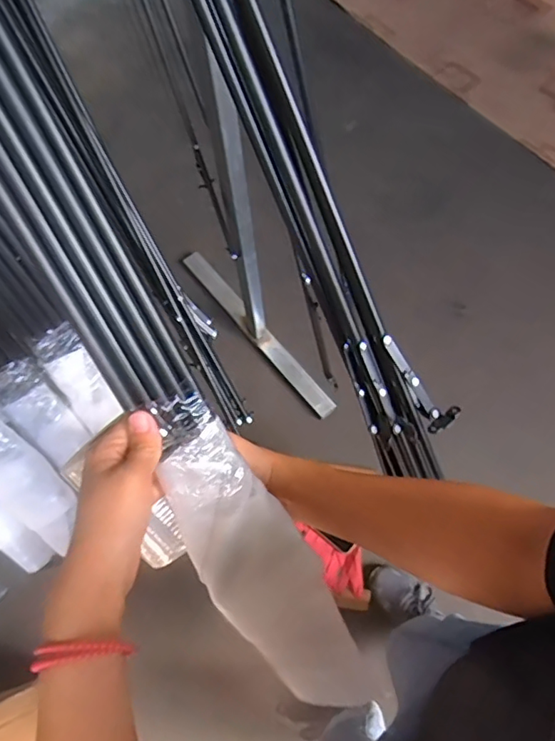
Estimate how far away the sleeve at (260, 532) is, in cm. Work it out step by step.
Edges: (150, 409), (359, 706)
Real size ~ 24.9 cm
Size in the image = sqrt((359 - 150)**2 + (706 - 409)**2) = 363 px
Focal length ~ 550 px
Distance = focal length * real size / size in the image = 550 * 24.9 / 363 = 37.7 cm
